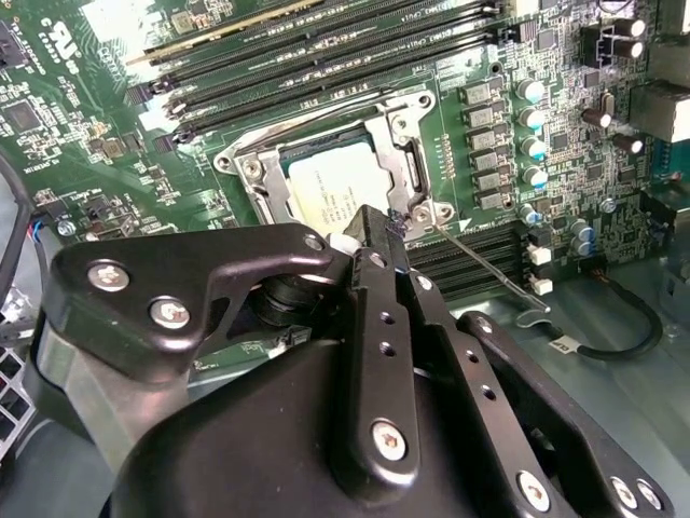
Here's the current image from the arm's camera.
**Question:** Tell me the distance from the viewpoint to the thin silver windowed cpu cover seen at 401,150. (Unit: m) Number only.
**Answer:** 0.190

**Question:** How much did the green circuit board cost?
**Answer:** I can't tell its price from a photo.

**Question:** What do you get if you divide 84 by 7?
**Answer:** 12

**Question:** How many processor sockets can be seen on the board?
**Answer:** One

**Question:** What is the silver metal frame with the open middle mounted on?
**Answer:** The green circuit board

